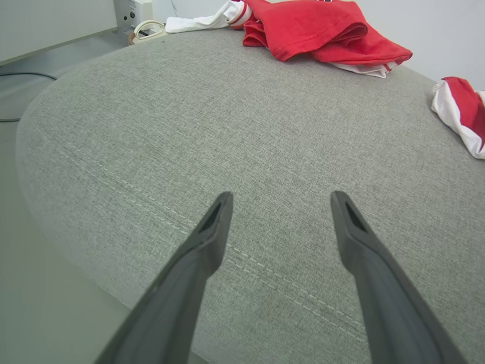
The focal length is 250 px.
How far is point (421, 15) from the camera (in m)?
0.51
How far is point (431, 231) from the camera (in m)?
0.18
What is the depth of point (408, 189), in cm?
19.6
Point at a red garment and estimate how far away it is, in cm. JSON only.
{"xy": [322, 28], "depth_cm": 26.5}
